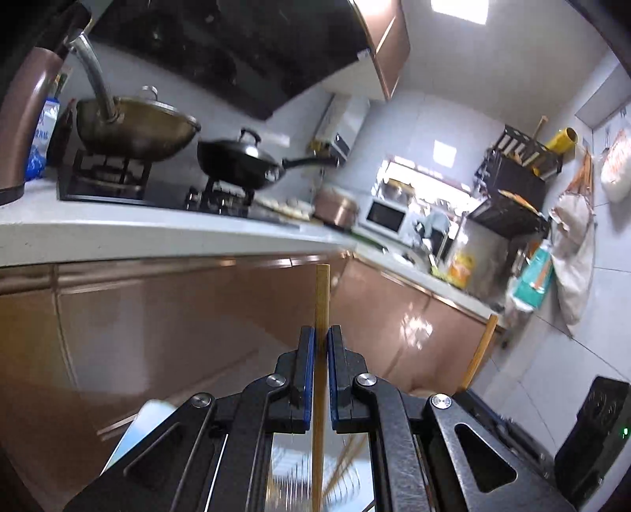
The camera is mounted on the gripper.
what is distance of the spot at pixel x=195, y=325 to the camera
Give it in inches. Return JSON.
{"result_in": 16.6}
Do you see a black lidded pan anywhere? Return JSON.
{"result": true}
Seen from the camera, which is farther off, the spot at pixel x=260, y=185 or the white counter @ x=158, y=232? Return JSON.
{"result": "spot at pixel x=260, y=185"}
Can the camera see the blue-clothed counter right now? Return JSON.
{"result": false}
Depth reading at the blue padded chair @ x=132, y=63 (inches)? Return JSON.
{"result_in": null}
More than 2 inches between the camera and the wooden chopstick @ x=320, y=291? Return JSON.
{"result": true}
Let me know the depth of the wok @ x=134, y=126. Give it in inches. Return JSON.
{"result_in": 10.8}
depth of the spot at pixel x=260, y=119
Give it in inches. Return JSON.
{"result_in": 35.8}
